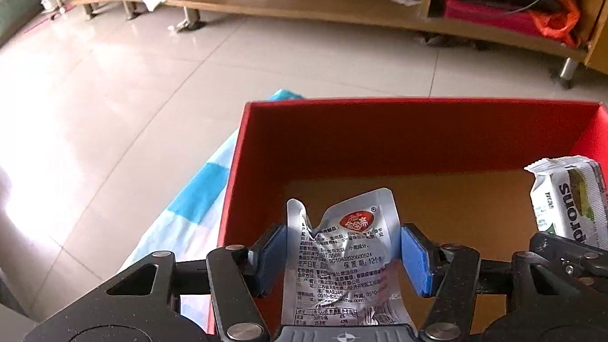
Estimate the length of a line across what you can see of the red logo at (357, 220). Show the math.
Physical span ≈ 1.2 cm
Endpoints: (344, 216), (370, 224)
Apparent span = sqrt((370 - 344)^2 + (224 - 216)^2) = 27 px
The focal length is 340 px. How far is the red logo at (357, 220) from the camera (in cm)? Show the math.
Distance = focal length * physical span / apparent span = 340 * 1.2 / 27 = 15.1 cm
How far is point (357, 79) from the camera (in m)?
0.756
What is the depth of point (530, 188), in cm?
24.8
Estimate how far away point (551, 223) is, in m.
0.149
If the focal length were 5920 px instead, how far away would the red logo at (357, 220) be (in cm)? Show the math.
Distance = focal length * physical span / apparent span = 5920 * 1.2 / 27 = 263.1 cm
